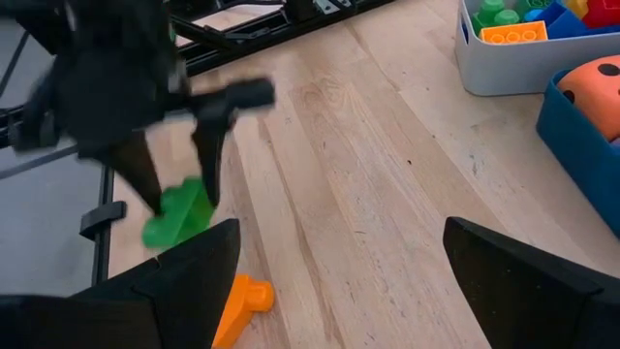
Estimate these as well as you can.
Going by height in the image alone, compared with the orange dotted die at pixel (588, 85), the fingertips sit lower.
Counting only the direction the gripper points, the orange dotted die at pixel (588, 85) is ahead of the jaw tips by 200 millimetres.
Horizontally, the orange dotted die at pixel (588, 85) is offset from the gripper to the right.
